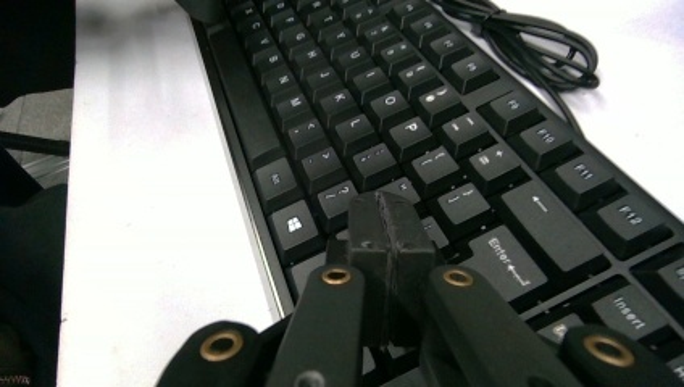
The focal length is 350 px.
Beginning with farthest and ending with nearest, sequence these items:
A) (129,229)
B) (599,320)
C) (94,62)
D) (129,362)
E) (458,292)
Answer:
1. (94,62)
2. (129,229)
3. (129,362)
4. (599,320)
5. (458,292)

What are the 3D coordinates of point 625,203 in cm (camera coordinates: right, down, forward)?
(9.1, 0.3, 11.2)

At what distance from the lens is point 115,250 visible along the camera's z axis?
0.16 m

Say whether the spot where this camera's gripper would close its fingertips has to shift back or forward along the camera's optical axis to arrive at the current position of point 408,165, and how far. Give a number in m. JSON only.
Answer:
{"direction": "forward", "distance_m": 0.025}

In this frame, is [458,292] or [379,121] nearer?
[458,292]

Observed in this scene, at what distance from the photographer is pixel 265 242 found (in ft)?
0.44

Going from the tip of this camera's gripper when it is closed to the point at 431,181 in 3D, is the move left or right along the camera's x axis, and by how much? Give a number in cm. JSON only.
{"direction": "right", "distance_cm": 2.4}

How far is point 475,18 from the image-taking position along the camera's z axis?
0.19m

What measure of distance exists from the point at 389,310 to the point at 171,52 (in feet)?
0.80

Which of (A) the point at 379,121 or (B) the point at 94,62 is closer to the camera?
(A) the point at 379,121

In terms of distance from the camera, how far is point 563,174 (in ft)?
0.40

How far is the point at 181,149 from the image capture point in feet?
0.62

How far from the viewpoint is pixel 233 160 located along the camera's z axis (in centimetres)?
16.2

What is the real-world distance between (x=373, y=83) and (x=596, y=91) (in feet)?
0.35

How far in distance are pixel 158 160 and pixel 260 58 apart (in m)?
0.08

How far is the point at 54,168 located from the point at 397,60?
1.38m

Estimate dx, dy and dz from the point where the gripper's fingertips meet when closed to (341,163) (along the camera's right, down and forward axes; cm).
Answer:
(-0.9, -1.9, 3.8)

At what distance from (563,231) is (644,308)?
0.03 meters

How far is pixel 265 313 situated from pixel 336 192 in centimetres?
5.3

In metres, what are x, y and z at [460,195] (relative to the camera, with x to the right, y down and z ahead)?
(0.042, 0.001, 0.124)

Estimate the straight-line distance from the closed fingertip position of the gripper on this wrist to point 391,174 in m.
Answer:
0.03

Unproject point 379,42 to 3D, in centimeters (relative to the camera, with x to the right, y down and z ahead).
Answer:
(1.9, -7.6, 17.7)

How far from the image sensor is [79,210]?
0.590 feet

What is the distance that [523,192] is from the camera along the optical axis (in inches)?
4.74

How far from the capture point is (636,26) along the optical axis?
184 millimetres

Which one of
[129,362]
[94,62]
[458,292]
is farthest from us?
[94,62]

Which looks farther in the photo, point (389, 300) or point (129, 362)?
point (129, 362)
